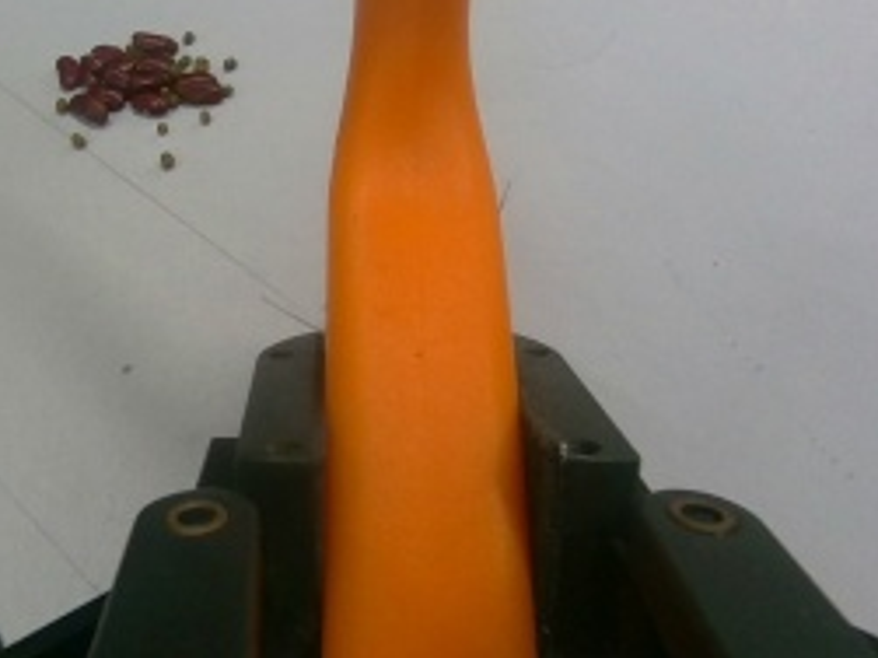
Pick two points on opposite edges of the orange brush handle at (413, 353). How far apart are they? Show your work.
Physical size ≈ 2.2 cm
Opposite edges: (332, 356), (513, 351)
Size in the image = √((513 − 332)² + (356 − 351)²) = 181 px
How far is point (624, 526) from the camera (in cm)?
7.4
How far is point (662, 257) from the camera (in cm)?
23.5
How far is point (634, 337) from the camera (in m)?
0.219
